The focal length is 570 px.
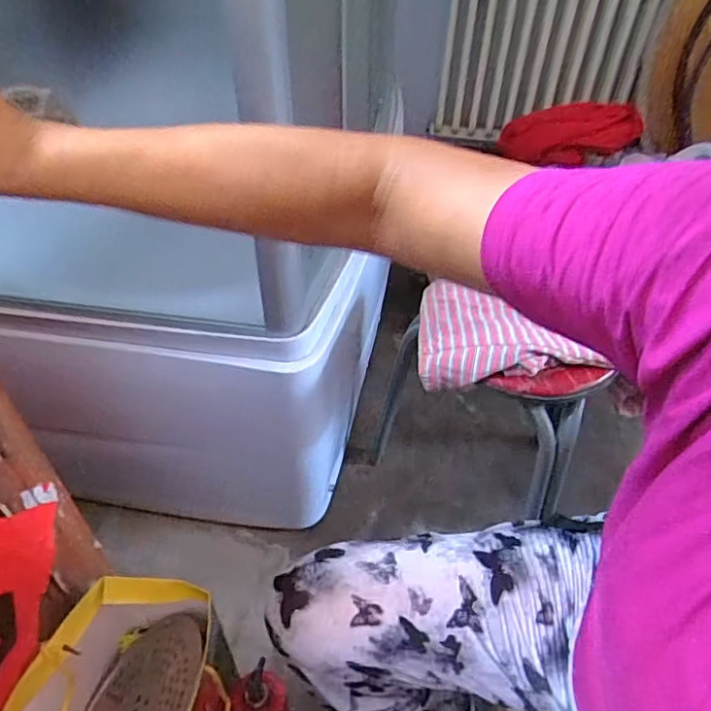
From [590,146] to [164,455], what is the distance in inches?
48.64

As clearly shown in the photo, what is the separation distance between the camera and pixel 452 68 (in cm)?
168.2

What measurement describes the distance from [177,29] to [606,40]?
1.11 m

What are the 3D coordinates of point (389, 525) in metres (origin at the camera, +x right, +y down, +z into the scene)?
(0.062, 0.317, 1.063)

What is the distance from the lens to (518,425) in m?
1.18

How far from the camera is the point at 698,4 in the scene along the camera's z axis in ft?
4.19

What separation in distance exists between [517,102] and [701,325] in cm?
174.4

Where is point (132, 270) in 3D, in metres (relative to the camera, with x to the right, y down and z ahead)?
(-0.319, -0.122, 0.820)

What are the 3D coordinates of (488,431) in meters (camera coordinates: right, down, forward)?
(0.274, 0.158, 1.184)

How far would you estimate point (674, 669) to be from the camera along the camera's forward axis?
281mm

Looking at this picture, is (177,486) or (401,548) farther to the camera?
(177,486)

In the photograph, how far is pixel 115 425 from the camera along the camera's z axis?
35.16 inches

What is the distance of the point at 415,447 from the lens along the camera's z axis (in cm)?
116.8

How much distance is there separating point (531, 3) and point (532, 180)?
1.51 m

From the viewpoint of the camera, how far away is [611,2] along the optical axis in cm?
145.1

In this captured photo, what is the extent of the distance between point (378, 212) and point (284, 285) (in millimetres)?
450

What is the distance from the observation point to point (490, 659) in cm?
51.4

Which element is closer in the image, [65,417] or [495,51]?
[65,417]

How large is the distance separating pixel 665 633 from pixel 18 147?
439mm

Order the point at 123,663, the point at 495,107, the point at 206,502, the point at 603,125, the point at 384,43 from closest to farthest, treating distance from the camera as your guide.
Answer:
the point at 123,663 < the point at 206,502 < the point at 603,125 < the point at 384,43 < the point at 495,107

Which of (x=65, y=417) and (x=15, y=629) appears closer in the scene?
(x=15, y=629)

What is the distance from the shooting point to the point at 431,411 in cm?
120.9

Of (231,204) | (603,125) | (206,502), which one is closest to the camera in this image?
(231,204)
